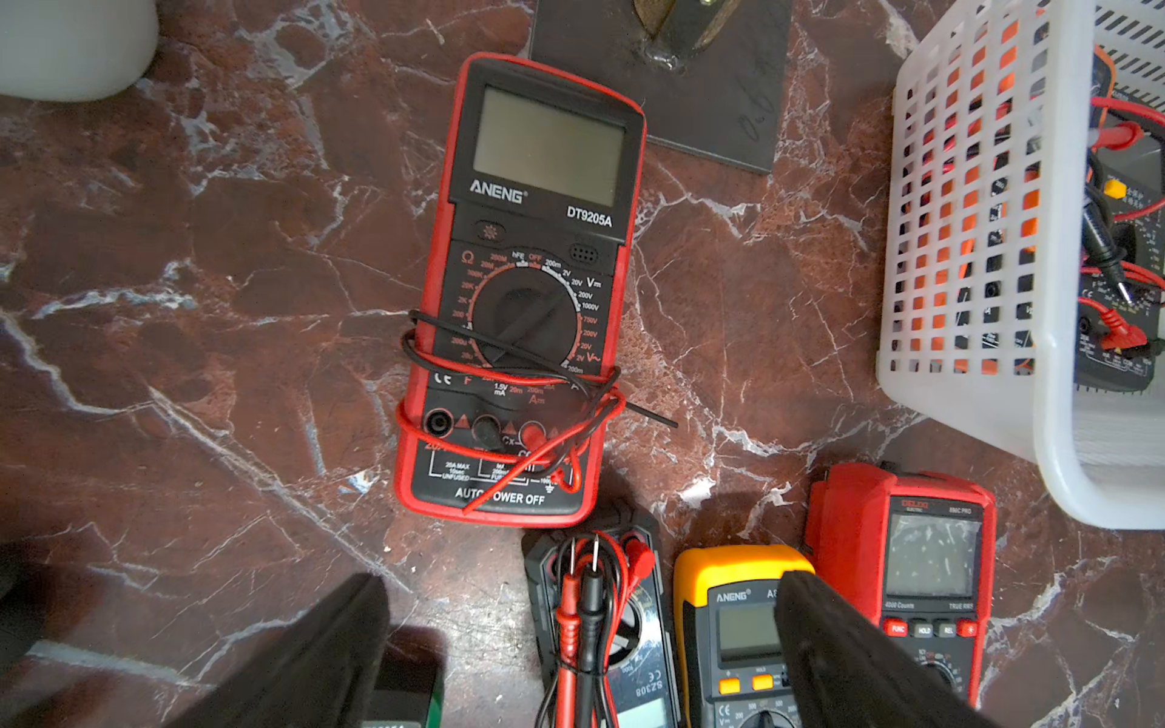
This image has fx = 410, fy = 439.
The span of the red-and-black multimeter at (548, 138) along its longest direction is 185 mm.
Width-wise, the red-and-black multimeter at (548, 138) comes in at 83 mm.
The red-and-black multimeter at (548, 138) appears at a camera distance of 176 mm.
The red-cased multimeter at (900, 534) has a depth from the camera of 202 mm.
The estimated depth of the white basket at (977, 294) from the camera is 182 mm.
